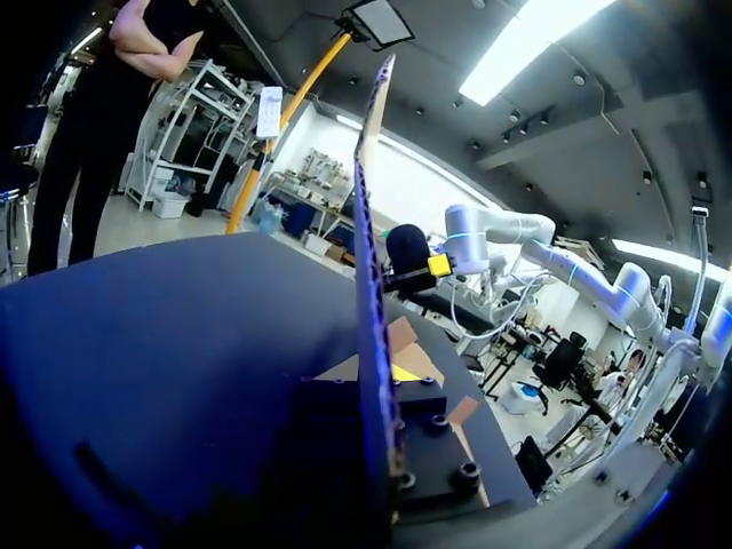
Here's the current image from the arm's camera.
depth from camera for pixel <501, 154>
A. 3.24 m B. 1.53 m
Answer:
A
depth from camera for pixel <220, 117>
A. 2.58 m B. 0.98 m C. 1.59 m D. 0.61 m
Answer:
A
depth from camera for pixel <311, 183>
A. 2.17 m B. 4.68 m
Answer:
B
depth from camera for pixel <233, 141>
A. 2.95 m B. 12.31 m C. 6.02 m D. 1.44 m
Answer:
A
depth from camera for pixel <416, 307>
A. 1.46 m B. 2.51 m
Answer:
A
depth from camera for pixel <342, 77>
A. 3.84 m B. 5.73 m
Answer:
A
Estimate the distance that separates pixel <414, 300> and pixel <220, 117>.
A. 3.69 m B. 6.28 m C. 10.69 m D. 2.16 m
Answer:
A
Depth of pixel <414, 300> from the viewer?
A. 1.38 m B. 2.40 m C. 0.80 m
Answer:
A
